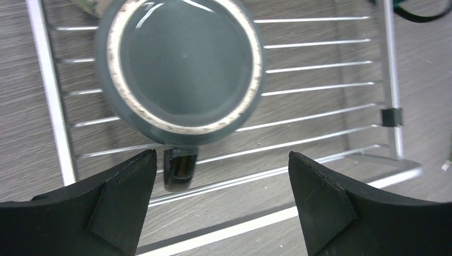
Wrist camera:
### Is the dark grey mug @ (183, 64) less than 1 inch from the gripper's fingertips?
nope

